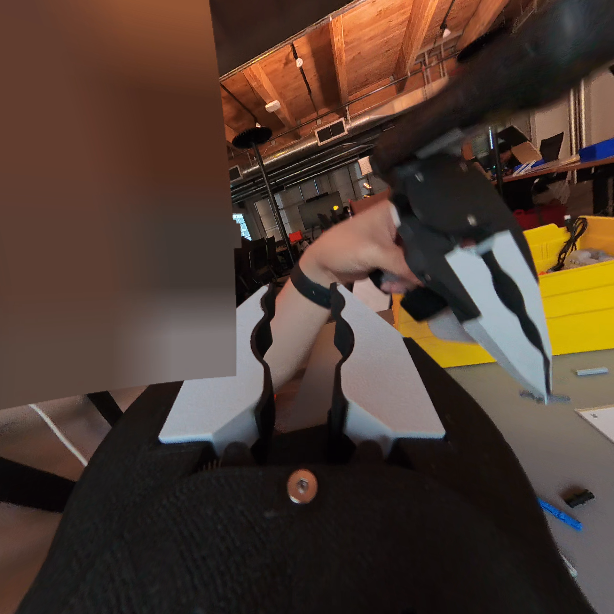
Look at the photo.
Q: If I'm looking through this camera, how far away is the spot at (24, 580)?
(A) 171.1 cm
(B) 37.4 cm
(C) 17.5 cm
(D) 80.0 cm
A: (C)
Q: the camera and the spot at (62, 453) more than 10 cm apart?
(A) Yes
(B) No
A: (A)
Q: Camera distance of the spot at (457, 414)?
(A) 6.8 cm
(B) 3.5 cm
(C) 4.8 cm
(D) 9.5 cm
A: (A)
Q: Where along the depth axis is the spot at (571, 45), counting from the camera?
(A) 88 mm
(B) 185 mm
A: (A)
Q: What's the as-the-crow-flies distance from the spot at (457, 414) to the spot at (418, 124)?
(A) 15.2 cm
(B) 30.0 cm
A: (A)
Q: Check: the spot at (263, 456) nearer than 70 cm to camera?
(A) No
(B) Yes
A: (B)
